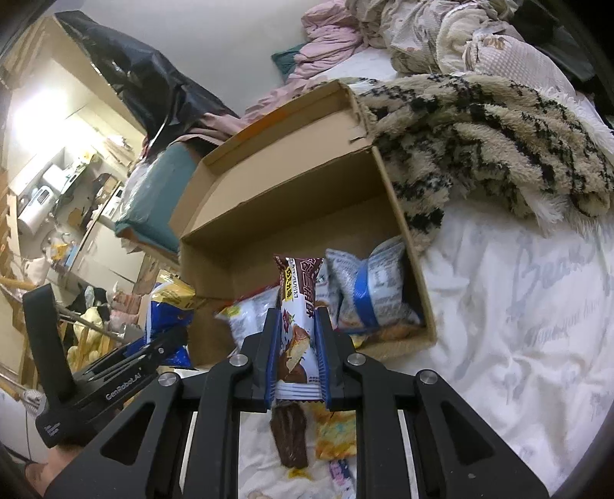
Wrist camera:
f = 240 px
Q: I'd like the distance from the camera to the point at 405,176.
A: 0.258 m
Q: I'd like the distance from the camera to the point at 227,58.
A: 1.056 m
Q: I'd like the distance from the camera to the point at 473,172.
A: 0.192 m
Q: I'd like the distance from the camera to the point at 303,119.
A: 0.335 m
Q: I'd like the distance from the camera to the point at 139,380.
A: 0.122 m
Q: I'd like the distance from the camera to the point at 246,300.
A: 0.300 m
